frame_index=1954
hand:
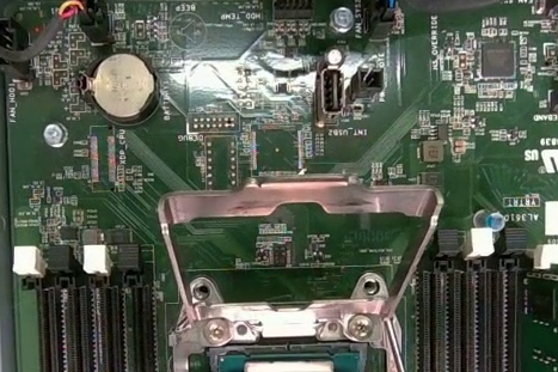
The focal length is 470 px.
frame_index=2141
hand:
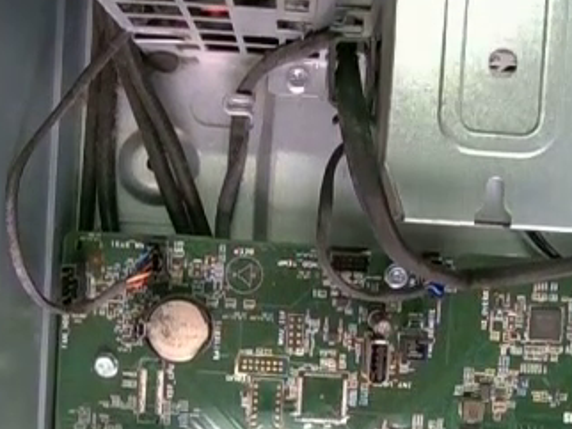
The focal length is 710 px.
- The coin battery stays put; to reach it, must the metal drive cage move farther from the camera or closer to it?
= farther
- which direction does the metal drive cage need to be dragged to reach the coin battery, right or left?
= left
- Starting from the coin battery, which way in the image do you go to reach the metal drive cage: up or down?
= up
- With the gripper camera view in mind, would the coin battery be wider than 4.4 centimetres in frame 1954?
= no
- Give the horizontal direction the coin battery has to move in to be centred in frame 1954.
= right
